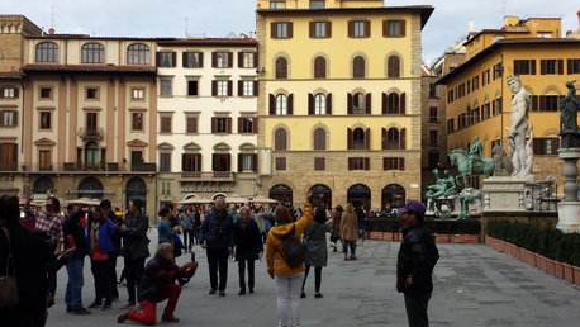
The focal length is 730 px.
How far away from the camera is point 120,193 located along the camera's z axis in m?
57.7

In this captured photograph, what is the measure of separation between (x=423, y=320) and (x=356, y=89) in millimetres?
51469

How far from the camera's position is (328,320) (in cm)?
1001

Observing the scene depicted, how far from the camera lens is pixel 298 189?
56.7m

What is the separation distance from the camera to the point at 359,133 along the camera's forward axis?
57.4 meters

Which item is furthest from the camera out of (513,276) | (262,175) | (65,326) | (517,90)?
(262,175)

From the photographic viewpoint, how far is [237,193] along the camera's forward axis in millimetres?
57681

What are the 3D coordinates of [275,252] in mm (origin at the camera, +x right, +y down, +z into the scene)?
(-182, 1118, 9111)

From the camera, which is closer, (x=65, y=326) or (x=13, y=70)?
(x=65, y=326)

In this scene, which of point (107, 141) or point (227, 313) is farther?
point (107, 141)

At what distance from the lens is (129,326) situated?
32.0 ft

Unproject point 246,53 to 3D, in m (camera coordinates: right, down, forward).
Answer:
(-3.47, -8.73, 58.46)

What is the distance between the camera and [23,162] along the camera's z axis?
5874 cm

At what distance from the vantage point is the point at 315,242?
40.4 feet

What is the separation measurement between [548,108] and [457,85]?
42.1 feet

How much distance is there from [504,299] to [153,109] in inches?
1961

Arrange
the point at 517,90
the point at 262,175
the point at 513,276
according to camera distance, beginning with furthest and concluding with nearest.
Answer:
the point at 262,175, the point at 517,90, the point at 513,276

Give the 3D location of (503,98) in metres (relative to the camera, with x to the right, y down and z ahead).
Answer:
(15.59, -4.77, 52.92)

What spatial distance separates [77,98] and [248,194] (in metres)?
15.7

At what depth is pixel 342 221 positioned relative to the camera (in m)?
21.0

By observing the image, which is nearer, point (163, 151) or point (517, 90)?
point (517, 90)

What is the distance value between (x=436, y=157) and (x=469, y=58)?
11.4m

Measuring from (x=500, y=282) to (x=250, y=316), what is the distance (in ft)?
19.3
